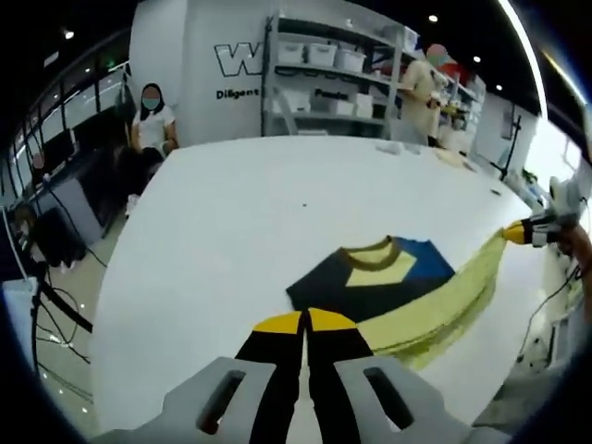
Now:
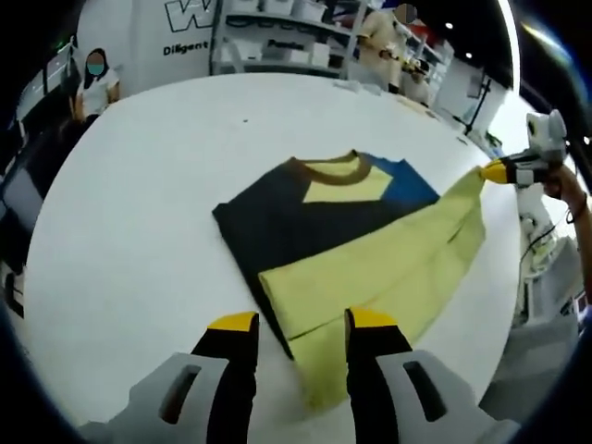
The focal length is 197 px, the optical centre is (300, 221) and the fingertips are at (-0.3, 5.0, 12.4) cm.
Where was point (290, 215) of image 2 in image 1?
[337, 295]
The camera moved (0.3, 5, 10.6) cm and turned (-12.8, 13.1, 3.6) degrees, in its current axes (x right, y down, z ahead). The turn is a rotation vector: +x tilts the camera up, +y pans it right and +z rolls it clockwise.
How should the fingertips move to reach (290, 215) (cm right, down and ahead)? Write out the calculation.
In image 1: (337, 295)
Lens distortion: too large to triangulate
Depth by eye ≈ 19.2 cm
Right of the camera = (x - centre x) × depth / focal length = (290 - 300) × 19.2 / 197 = -1.0 cm
Down from the camera = (y - centre y) × depth / focal length = (215 - 221) × 19.2 / 197 = -0.6 cm
From the fingertips = (right, down, depth) - fingertips = (-1.0, -0.6, 19.2) - (-0.3, 5.0, 12.4) = (-0.7, -5.6, 6.8) cm
Would closing now pinch that exact spot? no
